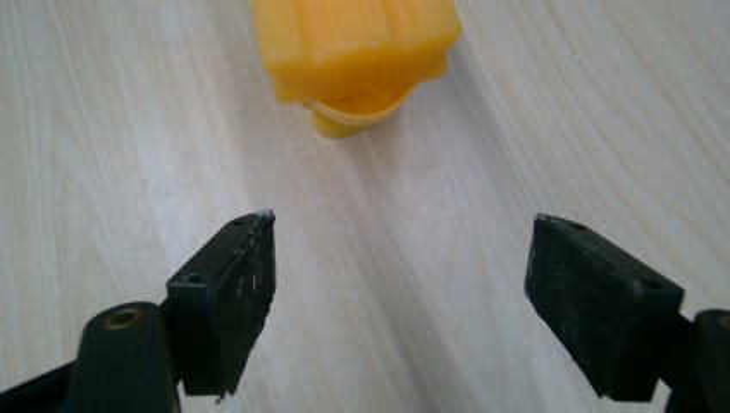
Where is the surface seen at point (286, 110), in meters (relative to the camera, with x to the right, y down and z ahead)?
(-0.045, -0.055, 0.215)

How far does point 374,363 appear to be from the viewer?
184 mm

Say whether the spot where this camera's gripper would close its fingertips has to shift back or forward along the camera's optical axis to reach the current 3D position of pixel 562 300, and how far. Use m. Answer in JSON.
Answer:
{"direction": "back", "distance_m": 0.027}

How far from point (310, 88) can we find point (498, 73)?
13.7 centimetres

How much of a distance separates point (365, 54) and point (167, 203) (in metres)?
0.138

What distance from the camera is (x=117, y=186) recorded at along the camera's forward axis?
202 mm

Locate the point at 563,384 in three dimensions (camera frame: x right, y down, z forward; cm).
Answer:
(9.9, 8.9, 18.5)

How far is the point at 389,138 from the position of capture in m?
0.212

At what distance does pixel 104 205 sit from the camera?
199mm

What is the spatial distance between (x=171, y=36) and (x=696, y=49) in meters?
0.325

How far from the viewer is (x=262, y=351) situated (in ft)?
0.601

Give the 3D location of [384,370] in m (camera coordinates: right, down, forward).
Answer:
(0.010, 0.081, 0.183)

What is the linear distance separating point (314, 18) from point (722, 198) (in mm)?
240

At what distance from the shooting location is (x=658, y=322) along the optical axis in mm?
64

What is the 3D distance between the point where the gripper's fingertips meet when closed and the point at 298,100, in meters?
0.067

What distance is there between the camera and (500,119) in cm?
21.7

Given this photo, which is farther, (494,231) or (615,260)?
(494,231)

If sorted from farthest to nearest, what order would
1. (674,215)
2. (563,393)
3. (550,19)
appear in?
(550,19) > (674,215) > (563,393)

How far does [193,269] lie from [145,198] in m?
0.158

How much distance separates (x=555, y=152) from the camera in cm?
21.3

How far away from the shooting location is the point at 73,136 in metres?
0.209

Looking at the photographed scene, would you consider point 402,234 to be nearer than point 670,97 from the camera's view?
Yes

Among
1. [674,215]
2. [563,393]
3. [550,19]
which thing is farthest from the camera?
[550,19]

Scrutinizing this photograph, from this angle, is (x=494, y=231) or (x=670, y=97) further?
(x=670, y=97)

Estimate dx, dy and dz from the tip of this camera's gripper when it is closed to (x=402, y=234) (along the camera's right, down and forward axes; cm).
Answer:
(1.1, 0.9, 8.6)

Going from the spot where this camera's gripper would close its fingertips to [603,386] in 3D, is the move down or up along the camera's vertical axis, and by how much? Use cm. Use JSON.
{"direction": "down", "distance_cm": 2.8}

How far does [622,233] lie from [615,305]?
0.164 m
